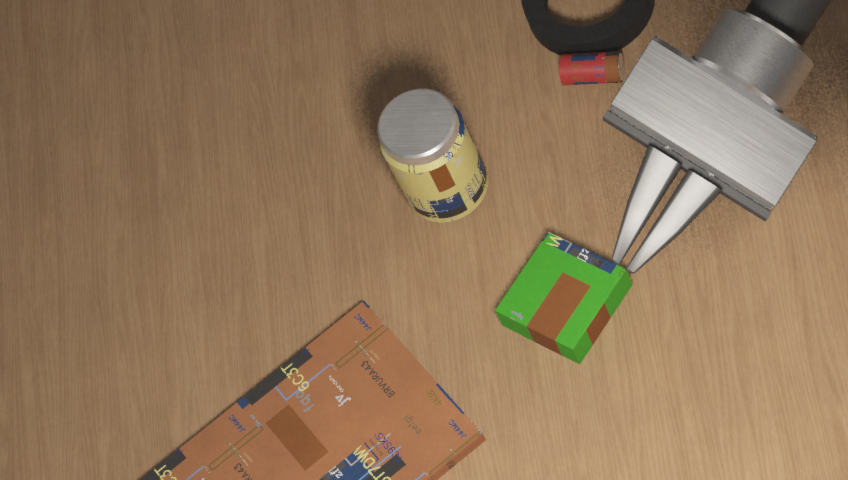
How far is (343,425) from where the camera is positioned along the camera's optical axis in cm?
209.5

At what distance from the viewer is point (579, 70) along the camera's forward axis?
2.186m

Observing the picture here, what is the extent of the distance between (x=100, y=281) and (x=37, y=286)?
0.057 m

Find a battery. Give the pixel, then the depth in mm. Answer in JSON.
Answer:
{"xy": [591, 68], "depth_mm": 2183}

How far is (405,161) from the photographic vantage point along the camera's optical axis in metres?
2.092

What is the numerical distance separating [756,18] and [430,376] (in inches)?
18.64

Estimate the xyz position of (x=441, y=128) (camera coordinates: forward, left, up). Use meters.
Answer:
(2.090, -0.014, 0.088)

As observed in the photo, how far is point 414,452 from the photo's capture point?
6.784ft

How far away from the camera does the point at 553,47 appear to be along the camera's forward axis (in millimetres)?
2219

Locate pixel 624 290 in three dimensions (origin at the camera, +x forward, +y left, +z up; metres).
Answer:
(2.095, -0.159, -0.040)

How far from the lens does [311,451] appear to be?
2.091 metres

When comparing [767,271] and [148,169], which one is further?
[148,169]

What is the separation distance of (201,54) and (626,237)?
653 mm

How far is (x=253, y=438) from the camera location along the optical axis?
2110mm

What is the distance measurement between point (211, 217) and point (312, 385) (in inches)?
7.92

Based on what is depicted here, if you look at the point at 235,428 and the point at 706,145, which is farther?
the point at 235,428

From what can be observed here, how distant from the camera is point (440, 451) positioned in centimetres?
206.2

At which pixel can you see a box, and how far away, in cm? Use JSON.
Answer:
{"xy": [564, 297], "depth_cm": 208.2}

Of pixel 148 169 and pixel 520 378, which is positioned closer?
pixel 520 378
